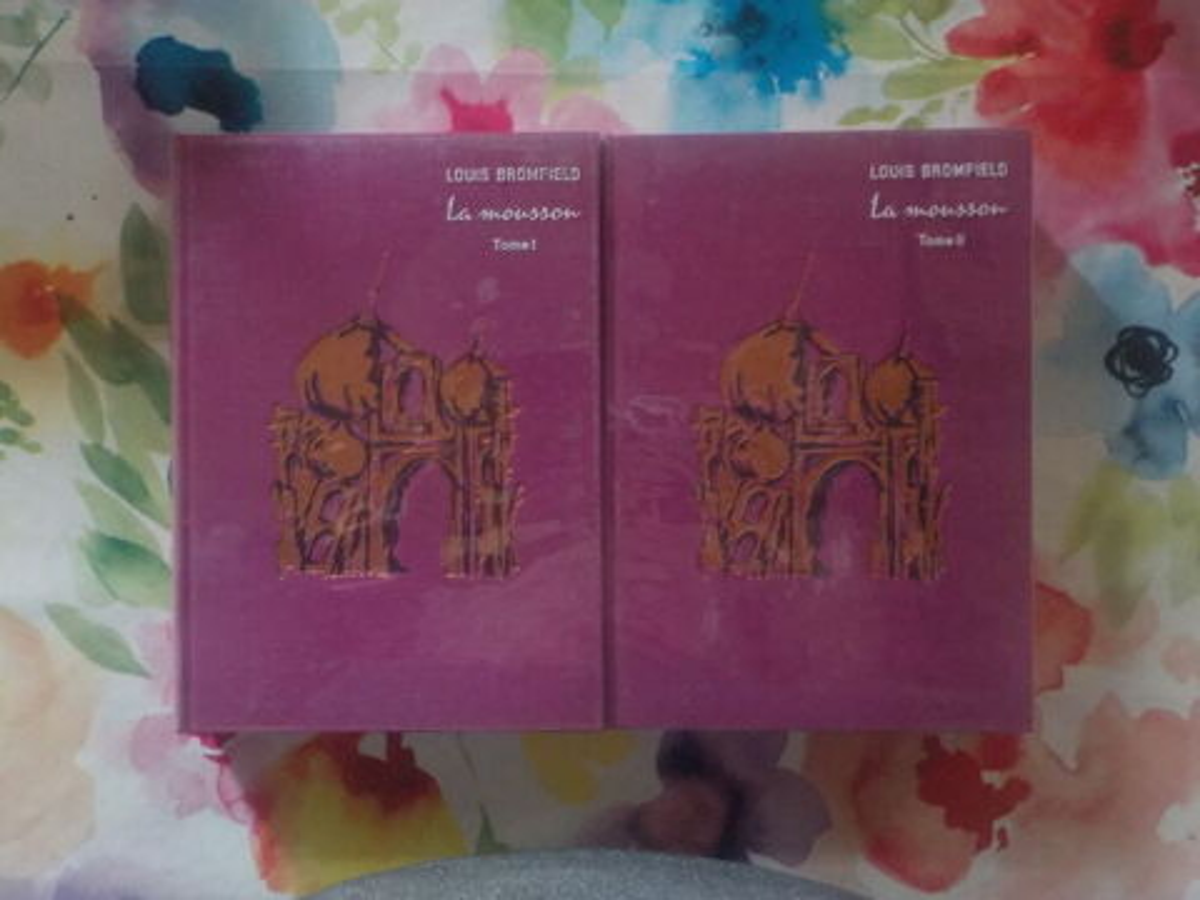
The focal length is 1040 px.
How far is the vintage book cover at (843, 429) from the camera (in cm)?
36.8
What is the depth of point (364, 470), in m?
0.355
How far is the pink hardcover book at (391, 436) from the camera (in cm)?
36.8
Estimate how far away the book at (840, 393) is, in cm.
36.8
